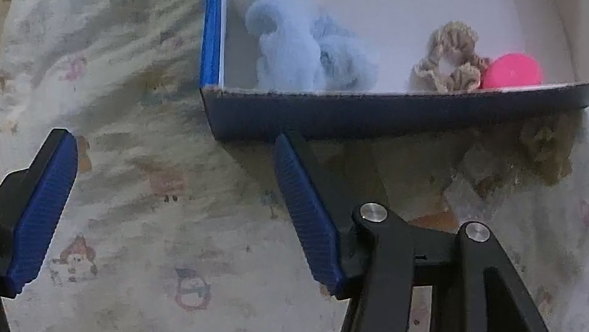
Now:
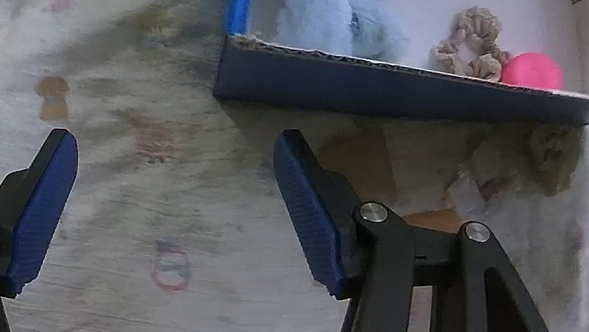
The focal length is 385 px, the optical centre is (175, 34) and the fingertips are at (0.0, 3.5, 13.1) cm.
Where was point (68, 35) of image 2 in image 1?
[83, 99]
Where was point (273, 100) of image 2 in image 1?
[264, 137]
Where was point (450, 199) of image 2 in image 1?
[446, 203]
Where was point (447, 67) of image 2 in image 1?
[428, 83]
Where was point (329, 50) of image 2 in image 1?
[303, 88]
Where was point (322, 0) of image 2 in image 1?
[292, 45]
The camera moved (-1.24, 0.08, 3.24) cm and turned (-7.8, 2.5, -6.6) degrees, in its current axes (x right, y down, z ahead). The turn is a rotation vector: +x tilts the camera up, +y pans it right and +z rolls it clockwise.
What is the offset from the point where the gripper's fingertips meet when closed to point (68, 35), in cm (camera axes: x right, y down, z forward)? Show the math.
In image 1: (83, 99)
Lens distortion: small
Without the rotation = (83, 99) rotated by (7.8, -2.5, 6.6) degrees = (62, 35)
Disparity in x = 62 − 68 = -6 px, too small to triangulate
Depth ≈ 22.5 cm
Right of the camera ≈ -6.4 cm
Down from the camera ≈ 0.1 cm
Offset = (right, down, depth) − fingertips = (-6.4, 0.1, 22.5) − (0.0, 3.5, 13.1) = (-6.4, -3.4, 9.4) cm
Would closing now pinch that exact spot? no
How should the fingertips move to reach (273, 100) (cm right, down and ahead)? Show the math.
In image 1: (264, 137)
Lens distortion: small
Without the rotation = (264, 137) rotated by (7.8, -2.5, 6.6) degrees = (235, 90)
Disparity in x = 235 − 273 = -38 px
Pixels from centre = 235 − 175 = 60 px
Depth = (focal length × move right − pixels from centre × move ahead) / disparity = (385 × (-1.24) − 60 × 3.24) / (-38) = (-477.4 − 194.4) / (-38) = -671.8 / (-38) = 17.7 cm
Right of the camera ≈ 4.7 cm
Down from the camera ≈ 3.1 cm
Offset = (right, down, depth) − fingertips = (4.7, 3.1, 17.7) − (0.0, 3.5, 13.1) = (4.7, -0.4, 4.6) cm
Would closing now pinch that exact spot? no
